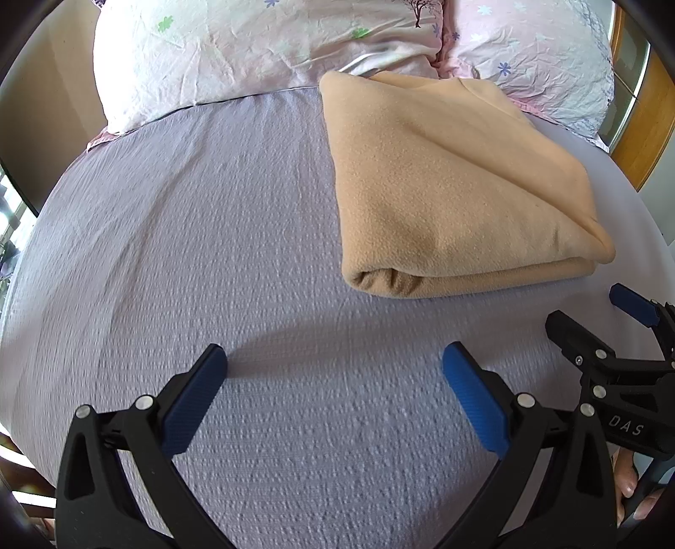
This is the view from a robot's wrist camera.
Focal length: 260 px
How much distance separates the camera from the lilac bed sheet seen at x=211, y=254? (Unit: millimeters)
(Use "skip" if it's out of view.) 132
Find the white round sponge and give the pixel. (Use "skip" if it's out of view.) skip
